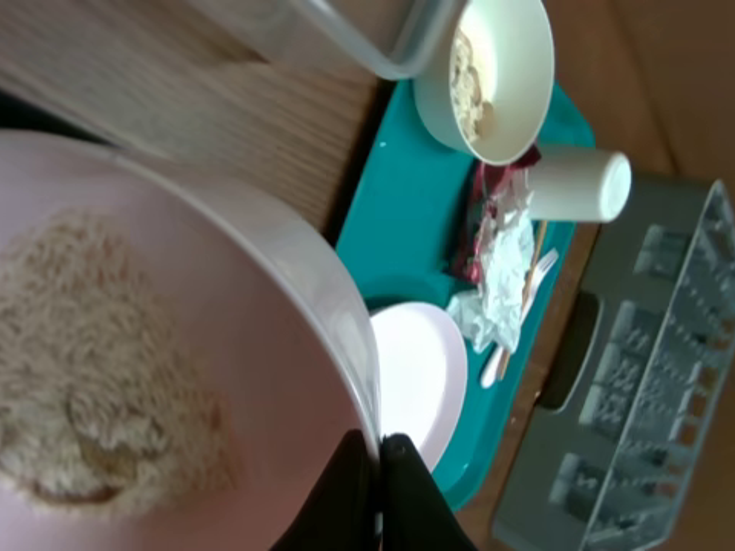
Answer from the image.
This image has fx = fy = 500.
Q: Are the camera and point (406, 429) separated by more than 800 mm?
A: No
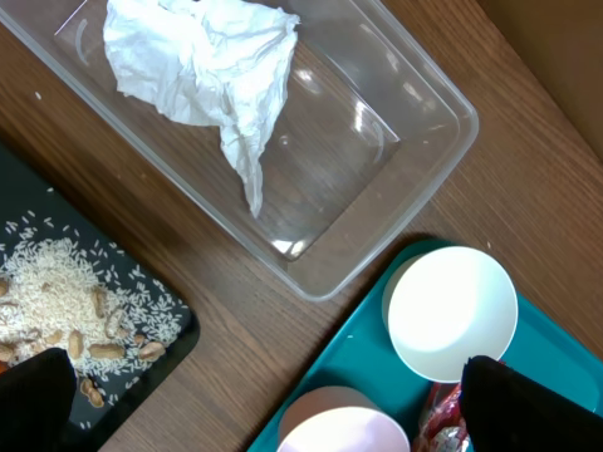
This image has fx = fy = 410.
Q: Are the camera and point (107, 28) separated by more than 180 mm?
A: Yes
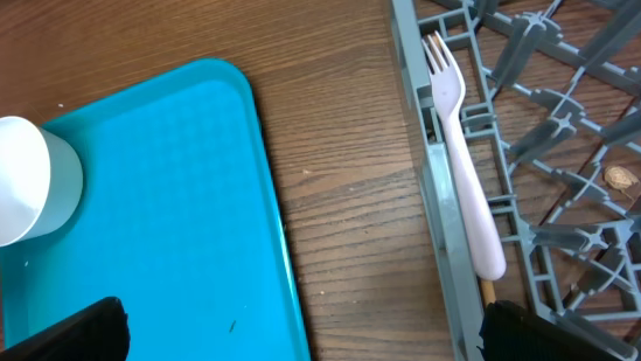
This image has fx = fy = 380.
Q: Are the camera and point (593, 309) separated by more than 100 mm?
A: Yes
